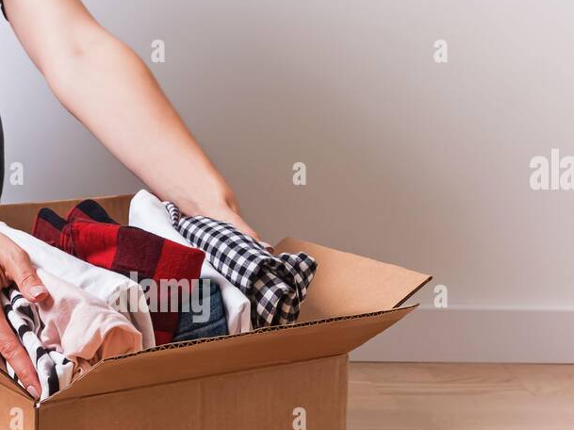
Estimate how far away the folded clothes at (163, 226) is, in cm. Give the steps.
Edges: (131, 198), (252, 329)
Actual size ≈ 16.8 cm
Apparent size = sqrt((252 - 131)^2 + (329 - 198)^2) = 178 px
Focal length ≈ 1150 px
Depth = focal length * actual size / apparent size = 1150 * 16.8 / 178 = 108.5 cm
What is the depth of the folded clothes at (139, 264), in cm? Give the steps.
Edges: (50, 208), (196, 338)
Actual size ≈ 16.7 cm
Apparent size = sqrt((196 - 50)^2 + (338 - 208)^2) = 195 px
Depth = focal length * actual size / apparent size = 1150 * 16.7 / 195 = 98.5 cm
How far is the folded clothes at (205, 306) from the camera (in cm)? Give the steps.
Edges: (201, 279), (201, 339)
Actual size ≈ 5.1 cm
Apparent size = 339 - 279 = 60 px
Depth = focal length * actual size / apparent size = 1150 * 5.1 / 60 = 97.8 cm
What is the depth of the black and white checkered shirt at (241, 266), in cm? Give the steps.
Edges: (164, 205), (317, 266)
Actual size ≈ 14.4 cm
Apparent size = sqrt((317 - 164)^2 + (266 - 205)^2) = 165 px
Depth = focal length * actual size / apparent size = 1150 * 14.4 / 165 = 100.4 cm
